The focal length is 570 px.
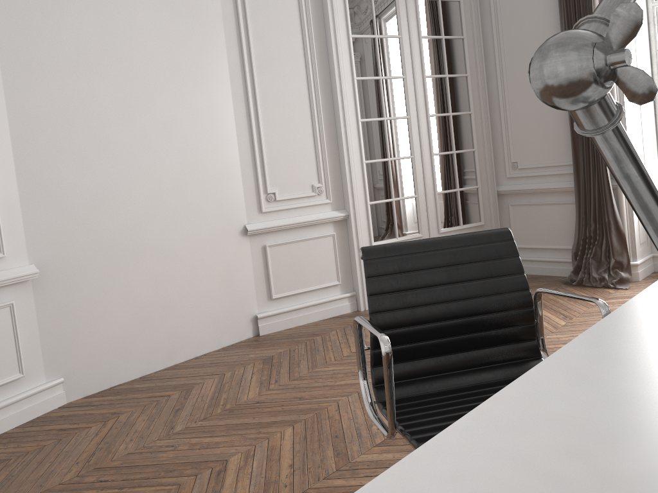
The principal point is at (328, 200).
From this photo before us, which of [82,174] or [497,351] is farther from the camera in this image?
[82,174]

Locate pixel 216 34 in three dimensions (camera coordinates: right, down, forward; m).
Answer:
(-0.79, -1.17, 4.00)

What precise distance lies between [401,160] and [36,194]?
2.74 m

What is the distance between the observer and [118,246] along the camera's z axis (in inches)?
136

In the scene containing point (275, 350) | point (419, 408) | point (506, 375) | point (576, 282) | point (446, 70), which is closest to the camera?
point (419, 408)

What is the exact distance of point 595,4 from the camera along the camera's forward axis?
4.39 metres

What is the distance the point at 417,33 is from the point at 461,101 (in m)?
0.71

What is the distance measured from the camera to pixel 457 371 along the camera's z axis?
165 cm

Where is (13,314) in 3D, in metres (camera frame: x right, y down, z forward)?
(-1.66, 0.60, 2.99)

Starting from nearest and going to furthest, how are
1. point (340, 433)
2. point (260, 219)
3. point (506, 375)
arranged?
point (506, 375) < point (340, 433) < point (260, 219)

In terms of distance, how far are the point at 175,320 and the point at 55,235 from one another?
0.94 meters

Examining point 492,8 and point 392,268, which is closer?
point 392,268

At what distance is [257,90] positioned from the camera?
13.6ft

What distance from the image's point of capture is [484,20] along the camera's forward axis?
5.18 metres

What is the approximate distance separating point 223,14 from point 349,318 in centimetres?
242

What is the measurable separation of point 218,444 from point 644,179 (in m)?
2.57

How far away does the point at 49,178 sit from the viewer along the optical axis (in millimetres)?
3193

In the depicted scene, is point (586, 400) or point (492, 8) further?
point (492, 8)

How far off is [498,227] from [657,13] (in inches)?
89.8

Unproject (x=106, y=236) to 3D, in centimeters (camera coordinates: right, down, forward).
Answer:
(-133, 22, 341)

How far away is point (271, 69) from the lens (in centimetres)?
422

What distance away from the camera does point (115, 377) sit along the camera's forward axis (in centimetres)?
342

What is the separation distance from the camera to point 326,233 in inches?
175
